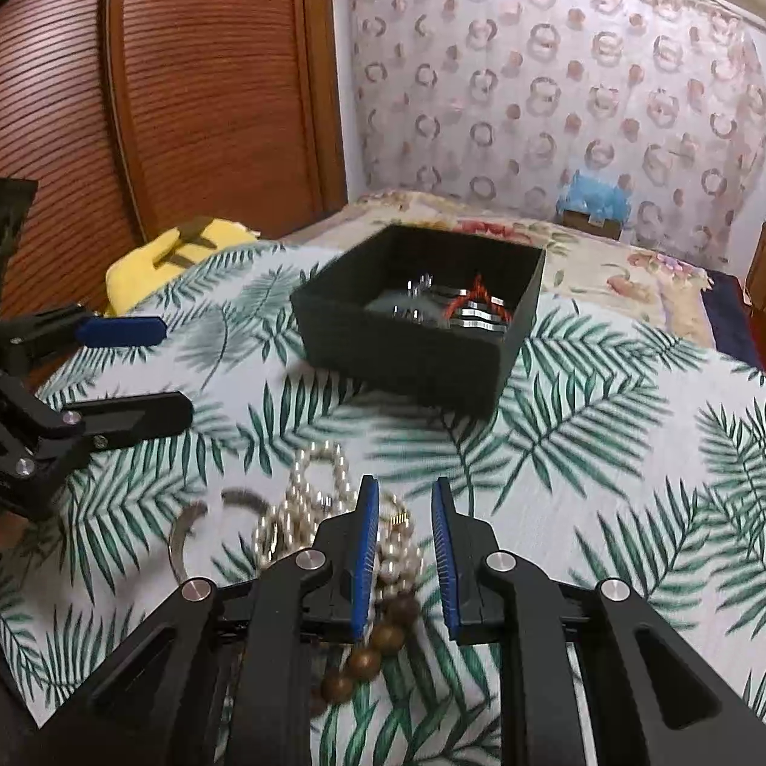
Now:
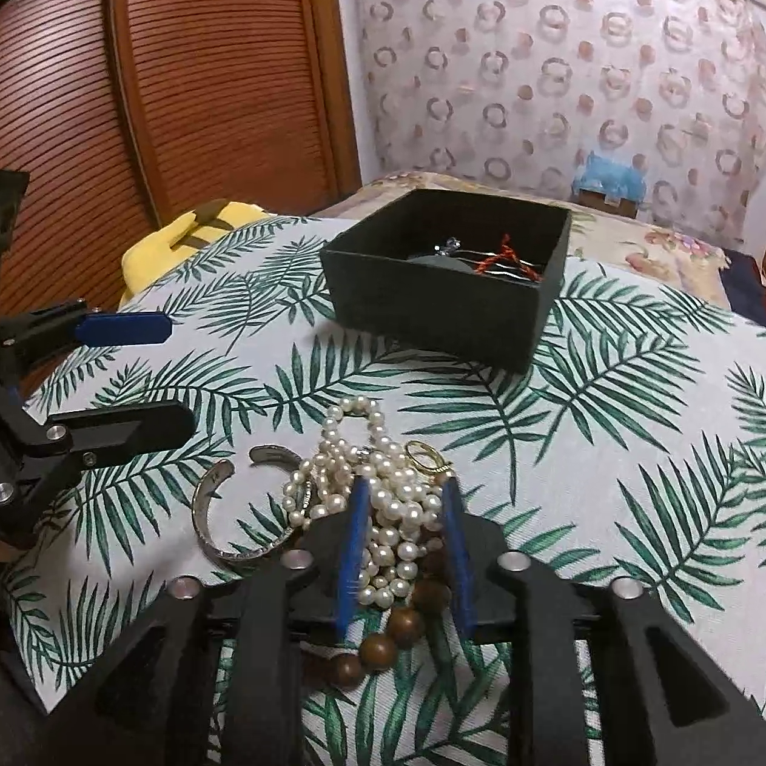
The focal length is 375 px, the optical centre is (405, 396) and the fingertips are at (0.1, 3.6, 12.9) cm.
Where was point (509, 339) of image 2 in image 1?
[473, 386]
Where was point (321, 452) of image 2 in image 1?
[288, 497]
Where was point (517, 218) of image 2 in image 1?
[490, 258]
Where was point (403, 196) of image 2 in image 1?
[376, 233]
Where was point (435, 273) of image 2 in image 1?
[401, 325]
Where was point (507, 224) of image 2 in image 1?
[480, 264]
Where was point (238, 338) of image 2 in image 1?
[213, 373]
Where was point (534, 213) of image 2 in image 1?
[507, 254]
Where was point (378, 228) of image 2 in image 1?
[350, 268]
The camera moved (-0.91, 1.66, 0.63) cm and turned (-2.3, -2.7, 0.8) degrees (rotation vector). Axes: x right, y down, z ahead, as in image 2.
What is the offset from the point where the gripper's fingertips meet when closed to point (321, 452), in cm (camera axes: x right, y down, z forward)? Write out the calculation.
Match in image 1: (288, 497)
Lens distortion: too large to triangulate
Depth ≈ 16.6 cm
Right of the camera = (x - centre x) * depth / focal length = (321 - 405) * 16.6 / 375 = -3.7 cm
Down from the camera = (y - centre y) * depth / focal length = (452 - 396) * 16.6 / 375 = 2.5 cm
Offset = (right, down, depth) - fingertips = (-3.7, 2.5, 16.6) - (0.1, 3.6, 12.9) = (-3.8, -1.1, 3.7) cm
If I closed now, would that point be between the fingertips? no
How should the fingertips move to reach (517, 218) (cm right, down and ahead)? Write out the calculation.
Match in image 1: (490, 258)
Lens distortion: too large to triangulate
Depth ≈ 24.5 cm
Right of the camera ≈ 8.3 cm
Down from the camera ≈ -13.2 cm
Offset = (right, down, depth) - fingertips = (8.3, -13.2, 24.5) - (0.1, 3.6, 12.9) = (8.2, -16.8, 11.6) cm
If I closed now, would that point be between the fingertips? no
